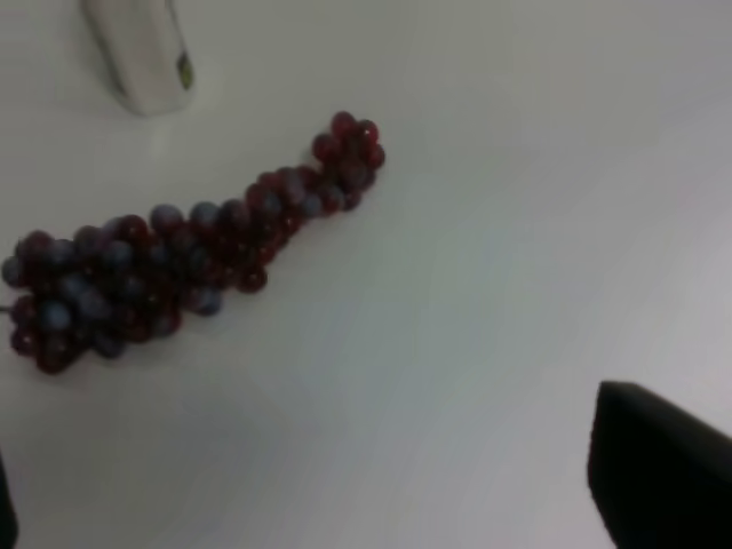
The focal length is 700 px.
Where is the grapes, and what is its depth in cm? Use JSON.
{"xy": [173, 263], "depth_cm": 40.4}
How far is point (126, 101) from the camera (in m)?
0.503
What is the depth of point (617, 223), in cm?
47.8
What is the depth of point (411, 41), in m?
0.560
